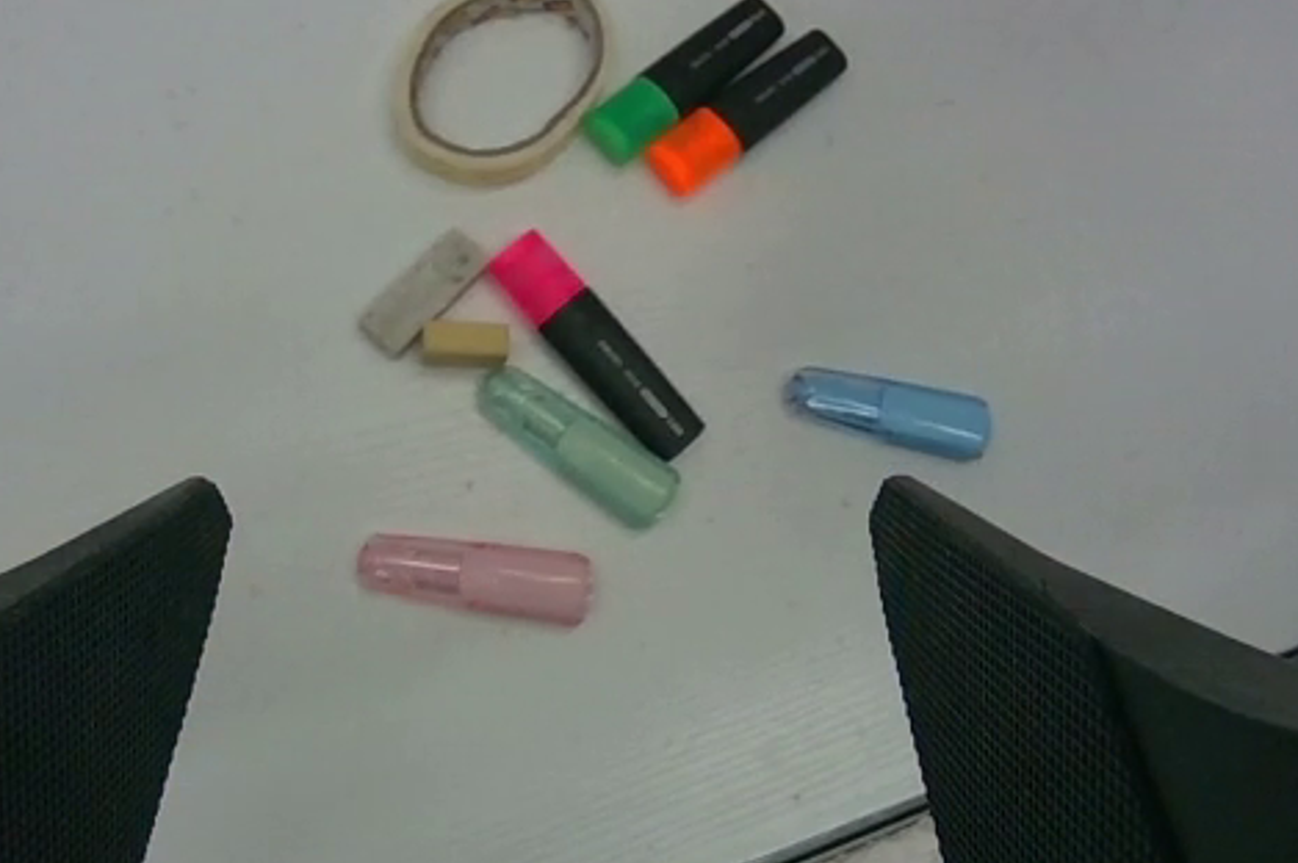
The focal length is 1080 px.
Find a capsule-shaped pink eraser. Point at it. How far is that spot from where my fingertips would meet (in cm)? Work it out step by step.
Where the fingertips would meet: at (536, 560), depth ~ 14.8 cm
Capsule-shaped pink eraser: at (477, 576), depth ~ 39.0 cm
Forward = object depth - fingertip depth = 39.0 - 14.8 = 24.2 cm
Right of the fingertips ~ -3.5 cm
Down from the fingertips ~ 4.6 cm
Straight-line distance = sqrt(forward**2 + right**2 + down**2) = sqrt(24.2**2 + (-3.5)**2 + 4.6**2) = 24.9 cm
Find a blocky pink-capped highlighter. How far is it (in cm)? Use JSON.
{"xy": [593, 341], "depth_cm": 41.8}
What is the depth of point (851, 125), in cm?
48.2
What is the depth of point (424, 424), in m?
0.413
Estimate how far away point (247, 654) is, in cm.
38.1
